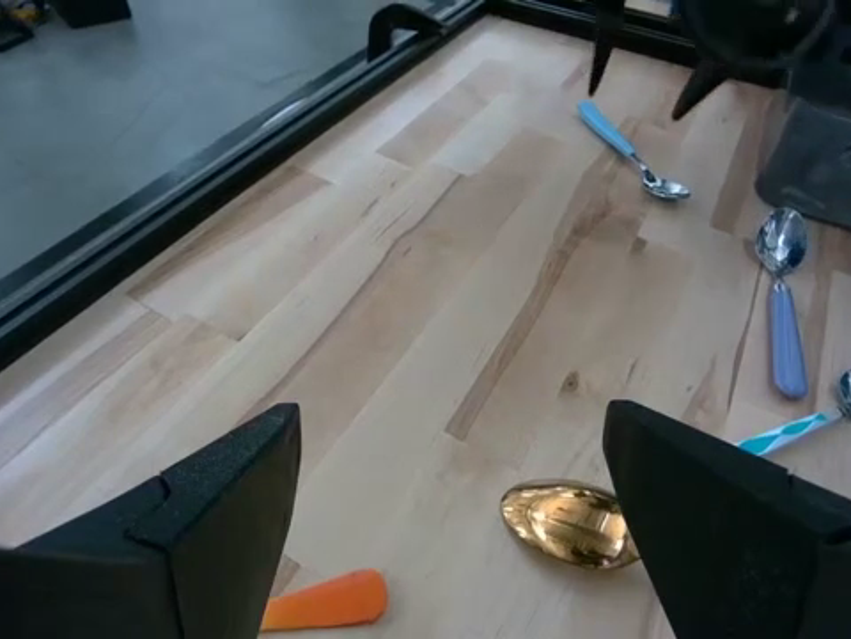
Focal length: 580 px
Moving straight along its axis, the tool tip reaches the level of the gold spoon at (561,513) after 12.9 centimetres.
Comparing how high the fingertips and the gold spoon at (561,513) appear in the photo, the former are higher.
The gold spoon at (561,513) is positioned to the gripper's right.
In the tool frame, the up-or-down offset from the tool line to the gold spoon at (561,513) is 12.1 centimetres down.
